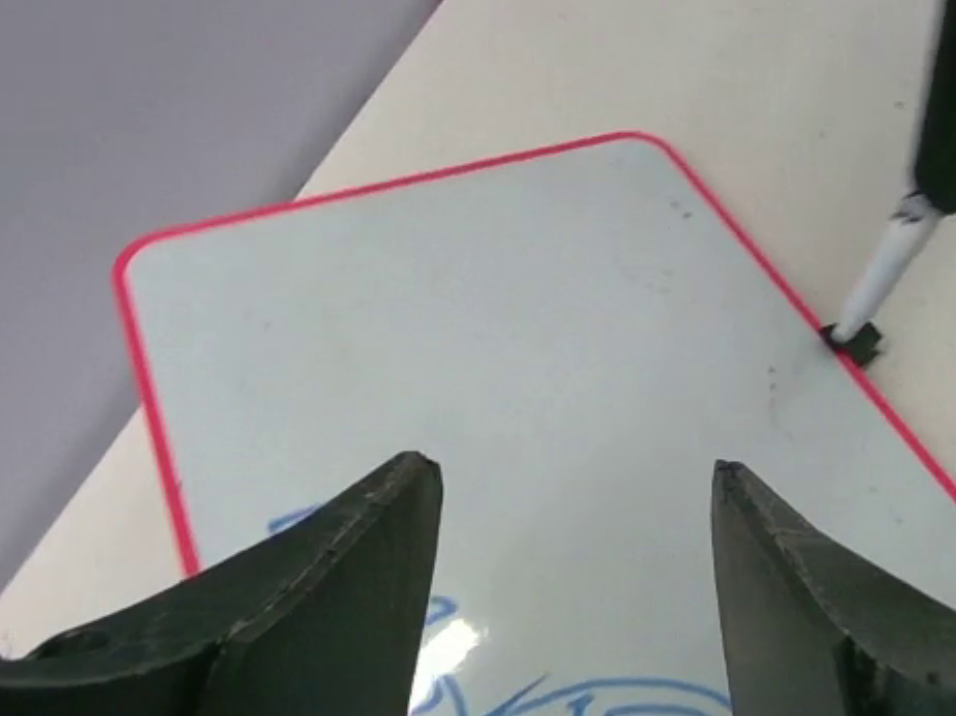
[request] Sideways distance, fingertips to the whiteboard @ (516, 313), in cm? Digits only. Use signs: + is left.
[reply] 3.6
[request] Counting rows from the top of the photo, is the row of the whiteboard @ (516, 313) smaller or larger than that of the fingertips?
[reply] smaller
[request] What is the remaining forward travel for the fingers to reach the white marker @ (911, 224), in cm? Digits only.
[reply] 7.9
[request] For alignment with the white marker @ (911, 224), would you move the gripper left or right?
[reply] right
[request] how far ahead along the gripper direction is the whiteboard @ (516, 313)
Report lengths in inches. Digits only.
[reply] 8.2
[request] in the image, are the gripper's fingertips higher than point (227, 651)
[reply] yes
